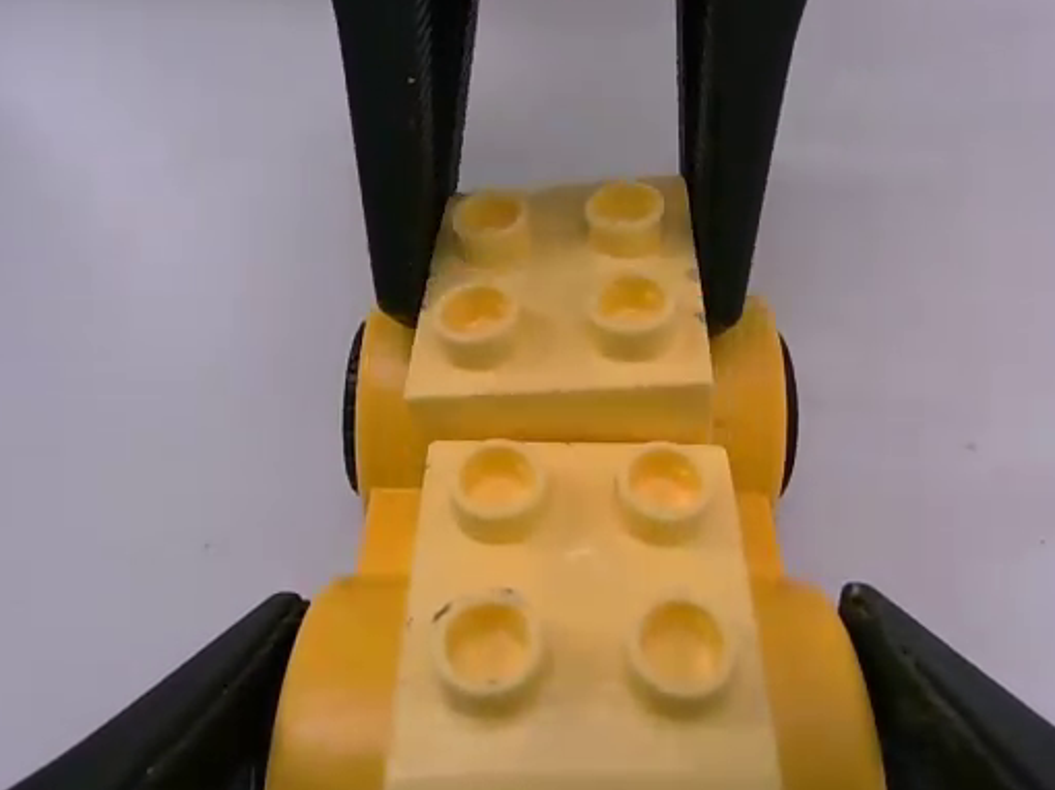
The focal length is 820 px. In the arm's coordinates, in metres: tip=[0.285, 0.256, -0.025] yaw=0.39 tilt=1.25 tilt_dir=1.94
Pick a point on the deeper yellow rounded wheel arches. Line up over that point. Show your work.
Deeper yellow rounded wheel arches: pixel (340, 704)
Going straight down, the gripper lands at: (568, 635)
Gap right in the picture ~ -0.021 m
Gap up in the picture ~ -0.015 m
Picture right, in the arm's axes = (cos(yaw), sin(yaw)) = (cos(0.39), sin(0.39)) = (0.925, 0.380)
Picture up, in the arm's axes = (-sin(yaw), cos(yaw)) = (-0.380, 0.925)
Move = gap right * picture right + gap up * picture up = -0.021 * (0.925, 0.380) + (-0.015) * (-0.380, 0.925) = (-0.014, -0.022) m
Target = tip + move = (0.285, 0.256) + (-0.014, -0.022) = (0.271, 0.234) m
Length of the move = sqrt((-0.014)**2 + (-0.022)**2) = 0.026 m
Lined up to begin with (within 0.02 m)? 0.026 >= 0.02, so no
